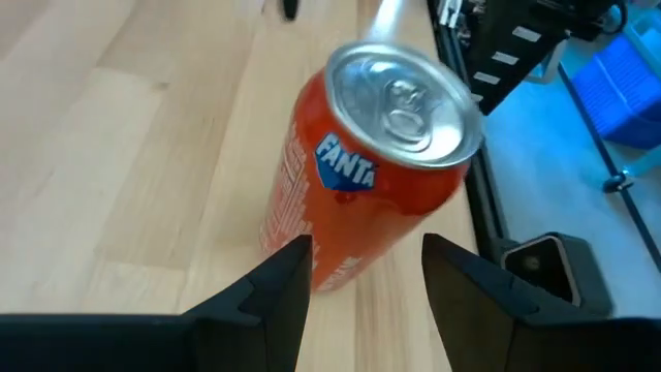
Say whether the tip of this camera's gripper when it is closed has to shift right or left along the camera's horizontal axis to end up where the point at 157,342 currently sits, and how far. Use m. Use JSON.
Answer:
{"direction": "left", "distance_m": 0.029}

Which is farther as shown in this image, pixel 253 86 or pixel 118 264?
pixel 253 86

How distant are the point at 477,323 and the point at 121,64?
0.269 m

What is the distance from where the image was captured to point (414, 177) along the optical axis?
97 millimetres

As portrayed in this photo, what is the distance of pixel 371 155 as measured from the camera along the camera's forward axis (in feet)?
0.308

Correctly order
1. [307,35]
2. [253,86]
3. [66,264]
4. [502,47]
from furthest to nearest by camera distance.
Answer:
1. [502,47]
2. [307,35]
3. [253,86]
4. [66,264]

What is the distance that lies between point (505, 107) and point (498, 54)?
149.2 centimetres

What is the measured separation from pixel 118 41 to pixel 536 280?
326mm

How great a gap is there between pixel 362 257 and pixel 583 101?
2.561 m

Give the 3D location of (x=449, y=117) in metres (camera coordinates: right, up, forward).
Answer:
(0.037, 0.023, 0.107)

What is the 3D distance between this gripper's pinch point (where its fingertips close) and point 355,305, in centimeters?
9.7

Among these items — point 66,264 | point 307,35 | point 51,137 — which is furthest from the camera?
point 307,35

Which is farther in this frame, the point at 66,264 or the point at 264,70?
the point at 264,70

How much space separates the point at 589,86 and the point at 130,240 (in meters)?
2.635

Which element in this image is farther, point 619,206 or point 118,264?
point 619,206

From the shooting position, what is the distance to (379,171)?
9.5cm

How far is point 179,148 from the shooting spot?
0.212 metres

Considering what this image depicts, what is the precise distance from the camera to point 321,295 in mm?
191

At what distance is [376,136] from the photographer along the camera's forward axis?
94 mm

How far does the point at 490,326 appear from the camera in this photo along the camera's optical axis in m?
0.066

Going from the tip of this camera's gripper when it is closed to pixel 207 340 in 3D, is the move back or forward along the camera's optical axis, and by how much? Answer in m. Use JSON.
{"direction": "back", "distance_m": 0.070}

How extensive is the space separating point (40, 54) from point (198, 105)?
0.343 ft

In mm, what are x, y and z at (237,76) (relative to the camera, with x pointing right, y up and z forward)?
(-75, 87, 259)

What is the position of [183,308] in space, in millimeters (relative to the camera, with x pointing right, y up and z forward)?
(-76, -60, 167)

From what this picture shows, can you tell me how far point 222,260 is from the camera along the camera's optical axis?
18.5 centimetres

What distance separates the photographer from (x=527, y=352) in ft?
0.181

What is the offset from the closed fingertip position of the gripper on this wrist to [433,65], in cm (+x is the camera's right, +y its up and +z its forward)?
(2.5, 6.3, 0.8)
